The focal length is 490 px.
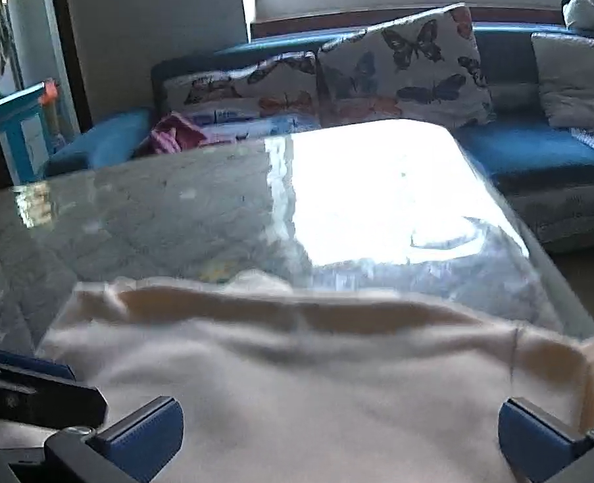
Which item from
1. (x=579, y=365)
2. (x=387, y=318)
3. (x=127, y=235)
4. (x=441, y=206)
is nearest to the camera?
(x=579, y=365)

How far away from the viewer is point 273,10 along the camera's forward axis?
7.996ft

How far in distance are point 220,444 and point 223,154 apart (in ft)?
1.535

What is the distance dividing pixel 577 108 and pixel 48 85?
11.694 ft

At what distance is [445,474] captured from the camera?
0.136 m

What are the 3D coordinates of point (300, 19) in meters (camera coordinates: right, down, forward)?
(0.002, -1.048, 2.151)

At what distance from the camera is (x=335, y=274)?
0.307 metres

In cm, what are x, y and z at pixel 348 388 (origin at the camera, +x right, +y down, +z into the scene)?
(2.0, 5.6, 18.2)

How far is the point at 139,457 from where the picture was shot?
0.105m

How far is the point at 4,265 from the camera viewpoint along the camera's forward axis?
414 millimetres

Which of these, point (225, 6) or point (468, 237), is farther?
point (225, 6)

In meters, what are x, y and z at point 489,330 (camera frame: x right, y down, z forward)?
(0.079, 0.036, 0.190)

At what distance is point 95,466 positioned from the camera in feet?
0.255

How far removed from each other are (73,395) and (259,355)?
8.1 cm

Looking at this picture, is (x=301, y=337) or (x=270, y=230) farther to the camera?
(x=270, y=230)

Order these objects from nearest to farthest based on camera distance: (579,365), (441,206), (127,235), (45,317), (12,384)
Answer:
1. (12,384)
2. (579,365)
3. (45,317)
4. (441,206)
5. (127,235)

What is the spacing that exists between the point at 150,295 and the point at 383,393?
0.140 metres

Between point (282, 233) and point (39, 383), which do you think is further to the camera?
point (282, 233)

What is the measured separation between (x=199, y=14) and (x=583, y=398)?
2.116 metres

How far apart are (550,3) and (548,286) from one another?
280.4 cm

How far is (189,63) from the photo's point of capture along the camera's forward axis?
1922 mm

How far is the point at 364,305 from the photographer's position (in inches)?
8.61

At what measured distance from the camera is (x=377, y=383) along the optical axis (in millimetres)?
182
